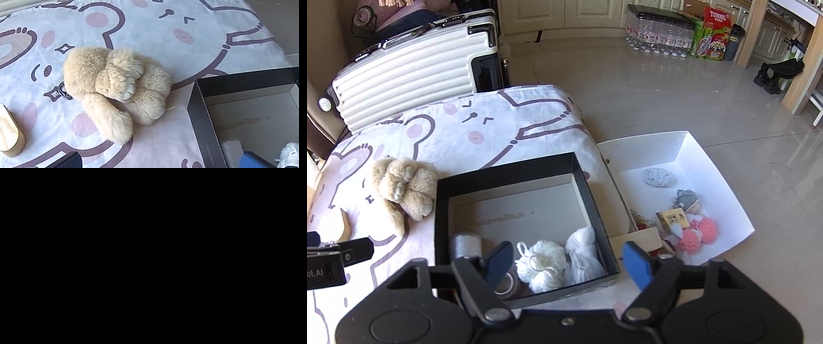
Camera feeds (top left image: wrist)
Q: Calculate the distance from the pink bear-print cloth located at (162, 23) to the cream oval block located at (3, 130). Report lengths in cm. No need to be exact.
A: 34 cm
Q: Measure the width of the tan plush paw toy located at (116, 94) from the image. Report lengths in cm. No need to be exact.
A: 12 cm
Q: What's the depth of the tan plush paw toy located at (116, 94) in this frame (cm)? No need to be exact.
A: 29 cm
